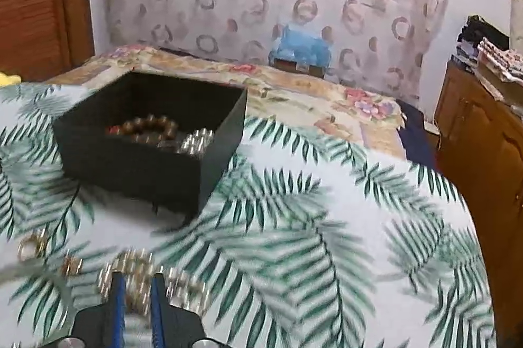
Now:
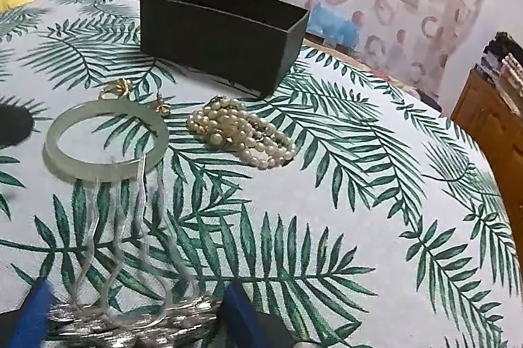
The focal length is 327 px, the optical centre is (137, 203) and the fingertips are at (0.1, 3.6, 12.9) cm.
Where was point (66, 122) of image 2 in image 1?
out of view
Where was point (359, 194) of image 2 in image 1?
[281, 342]
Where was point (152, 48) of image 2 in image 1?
[74, 174]
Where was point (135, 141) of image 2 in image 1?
[45, 312]
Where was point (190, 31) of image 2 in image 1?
[103, 161]
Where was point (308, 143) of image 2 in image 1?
[229, 283]
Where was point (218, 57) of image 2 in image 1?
[136, 185]
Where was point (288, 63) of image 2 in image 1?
[221, 164]
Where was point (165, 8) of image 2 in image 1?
[77, 138]
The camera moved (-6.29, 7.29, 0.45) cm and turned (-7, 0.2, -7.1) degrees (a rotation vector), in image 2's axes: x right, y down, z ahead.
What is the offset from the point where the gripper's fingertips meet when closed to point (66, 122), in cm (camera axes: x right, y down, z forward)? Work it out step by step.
In image 1: out of view, so can't triangulate
Depth by eye ≈ 20.3 cm
Right of the camera ≈ -4.6 cm
Down from the camera ≈ -5.2 cm
From the fingertips = (right, down, depth) − fingertips = (-4.6, -5.2, 20.3) − (0.1, 3.6, 12.9) = (-4.7, -8.8, 7.4) cm
Is that point where the fingertips would close? no
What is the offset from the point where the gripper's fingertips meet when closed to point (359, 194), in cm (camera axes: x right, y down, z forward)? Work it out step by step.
In image 1: (281, 342)
Lens distortion: too large to triangulate
Depth by eye ≈ 16.6 cm
Right of the camera ≈ 13.5 cm
Down from the camera ≈ -0.6 cm
From the fingertips = (right, down, depth) − fingertips = (13.5, -0.6, 16.6) − (0.1, 3.6, 12.9) = (13.4, -4.2, 3.7) cm
Is that point where the fingertips would close? no
